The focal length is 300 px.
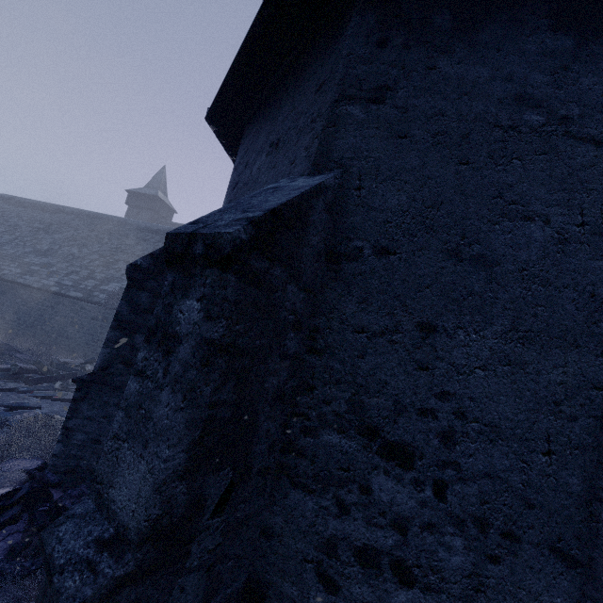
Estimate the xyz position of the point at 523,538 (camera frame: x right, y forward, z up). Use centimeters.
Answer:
(158, 215, -169)

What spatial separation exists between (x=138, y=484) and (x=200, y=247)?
4.46ft

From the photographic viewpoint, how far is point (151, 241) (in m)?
20.2

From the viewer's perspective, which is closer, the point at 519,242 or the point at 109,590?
the point at 109,590

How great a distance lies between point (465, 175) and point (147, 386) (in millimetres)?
2933

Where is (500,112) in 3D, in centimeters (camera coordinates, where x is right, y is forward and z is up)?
(173, 262, 164)

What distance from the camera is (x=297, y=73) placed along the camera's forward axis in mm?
3943

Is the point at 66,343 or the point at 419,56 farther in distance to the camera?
the point at 66,343

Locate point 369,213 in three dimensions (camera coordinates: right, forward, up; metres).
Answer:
(0.60, 2.64, 0.77)

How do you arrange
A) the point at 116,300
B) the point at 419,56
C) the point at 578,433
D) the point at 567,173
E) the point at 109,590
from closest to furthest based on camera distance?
the point at 109,590
the point at 578,433
the point at 567,173
the point at 419,56
the point at 116,300

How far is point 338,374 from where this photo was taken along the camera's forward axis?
97.3 inches

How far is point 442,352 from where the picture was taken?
2396 mm

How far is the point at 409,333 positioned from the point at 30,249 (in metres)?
23.5

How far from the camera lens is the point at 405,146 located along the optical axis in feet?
8.80

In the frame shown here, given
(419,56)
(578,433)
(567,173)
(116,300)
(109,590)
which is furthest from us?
(116,300)

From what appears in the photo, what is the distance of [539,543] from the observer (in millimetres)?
2133

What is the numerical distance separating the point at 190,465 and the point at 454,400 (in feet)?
6.31

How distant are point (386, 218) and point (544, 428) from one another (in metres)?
2.00

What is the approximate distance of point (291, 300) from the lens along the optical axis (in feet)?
7.52

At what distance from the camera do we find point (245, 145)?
17.7 ft

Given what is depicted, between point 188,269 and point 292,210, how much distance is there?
81 centimetres

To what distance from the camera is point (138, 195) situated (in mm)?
35656
